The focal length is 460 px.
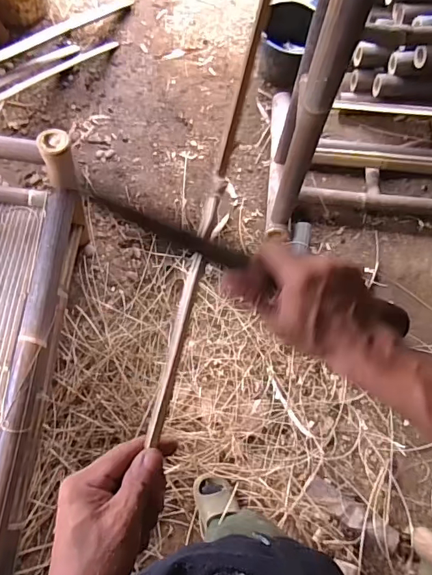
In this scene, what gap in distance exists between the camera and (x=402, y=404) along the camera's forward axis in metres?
0.352

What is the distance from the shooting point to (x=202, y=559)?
18.13 inches

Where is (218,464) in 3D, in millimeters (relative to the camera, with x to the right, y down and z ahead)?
(1, 516, 1306)

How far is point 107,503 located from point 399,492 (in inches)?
49.64

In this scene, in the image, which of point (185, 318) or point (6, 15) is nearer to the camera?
point (185, 318)

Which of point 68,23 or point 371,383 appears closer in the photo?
point 371,383

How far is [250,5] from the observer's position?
205.0 cm

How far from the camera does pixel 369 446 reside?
1.374 metres

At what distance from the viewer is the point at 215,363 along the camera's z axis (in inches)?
56.85

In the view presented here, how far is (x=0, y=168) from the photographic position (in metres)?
1.633

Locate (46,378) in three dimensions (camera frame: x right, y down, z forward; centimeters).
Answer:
(-48.3, 25.8, 124.3)

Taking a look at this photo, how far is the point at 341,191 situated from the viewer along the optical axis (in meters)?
1.674

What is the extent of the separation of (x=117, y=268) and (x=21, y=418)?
0.649 m

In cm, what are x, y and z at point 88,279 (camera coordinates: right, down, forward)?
(-43.5, -2.4, 150.7)

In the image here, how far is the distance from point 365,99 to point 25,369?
1.573 metres

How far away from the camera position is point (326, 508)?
127.2cm

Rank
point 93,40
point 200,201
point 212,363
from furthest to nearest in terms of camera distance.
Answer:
point 93,40 > point 200,201 > point 212,363

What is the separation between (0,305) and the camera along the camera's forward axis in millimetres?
1129

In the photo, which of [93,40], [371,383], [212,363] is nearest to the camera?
[371,383]

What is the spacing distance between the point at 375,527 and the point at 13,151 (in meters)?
1.410

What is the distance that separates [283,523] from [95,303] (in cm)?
87.2

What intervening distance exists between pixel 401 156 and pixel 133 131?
1.000m
